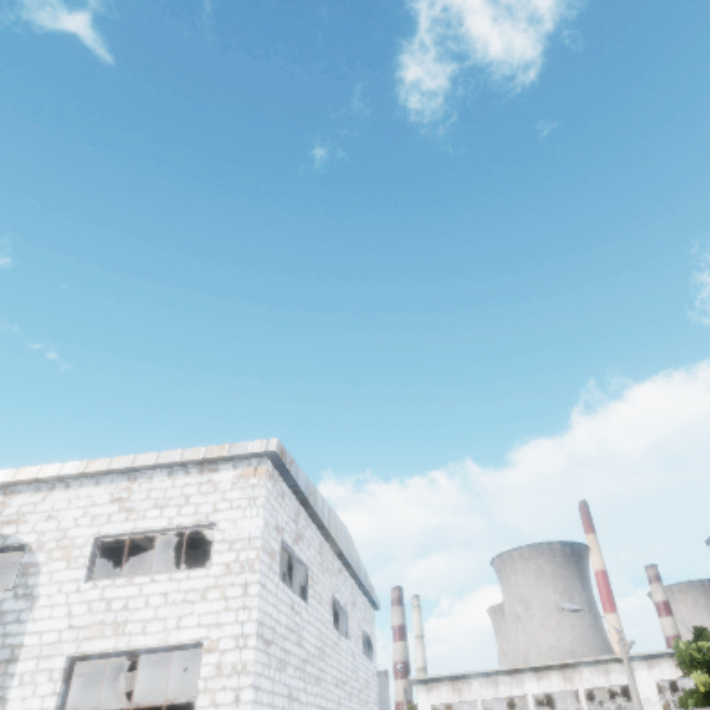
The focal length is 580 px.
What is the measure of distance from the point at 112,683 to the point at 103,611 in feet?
68.1

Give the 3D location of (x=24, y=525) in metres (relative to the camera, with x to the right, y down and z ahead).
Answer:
(-7.78, 4.16, 14.63)

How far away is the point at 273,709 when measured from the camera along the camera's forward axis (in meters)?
12.6

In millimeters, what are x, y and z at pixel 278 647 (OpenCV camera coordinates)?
(-1700, 6874, 13462)

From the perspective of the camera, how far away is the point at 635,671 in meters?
43.6

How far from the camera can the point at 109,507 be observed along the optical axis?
47.6ft

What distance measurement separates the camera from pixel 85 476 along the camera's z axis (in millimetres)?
15048

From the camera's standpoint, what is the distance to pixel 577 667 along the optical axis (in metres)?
44.6

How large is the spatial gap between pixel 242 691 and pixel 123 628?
10.00 feet

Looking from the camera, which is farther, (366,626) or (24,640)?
(366,626)

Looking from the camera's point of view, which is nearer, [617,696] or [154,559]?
[154,559]

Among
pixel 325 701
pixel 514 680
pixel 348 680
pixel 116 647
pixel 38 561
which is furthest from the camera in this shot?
pixel 514 680

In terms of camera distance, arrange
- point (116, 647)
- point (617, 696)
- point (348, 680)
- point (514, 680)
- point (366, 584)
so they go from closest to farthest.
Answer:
1. point (116, 647)
2. point (348, 680)
3. point (366, 584)
4. point (514, 680)
5. point (617, 696)

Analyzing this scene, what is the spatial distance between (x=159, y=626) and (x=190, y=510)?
252 cm

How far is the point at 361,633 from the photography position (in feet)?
80.8

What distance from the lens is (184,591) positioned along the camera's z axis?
1294cm

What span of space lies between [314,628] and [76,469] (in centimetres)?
792

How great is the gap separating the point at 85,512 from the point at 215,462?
126 inches

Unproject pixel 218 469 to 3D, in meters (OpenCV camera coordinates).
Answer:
(-3.25, 2.90, 14.55)

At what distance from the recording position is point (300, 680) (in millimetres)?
14823

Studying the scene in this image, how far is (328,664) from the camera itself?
59.4 ft

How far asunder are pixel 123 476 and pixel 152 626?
382 cm

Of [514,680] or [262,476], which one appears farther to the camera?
[514,680]
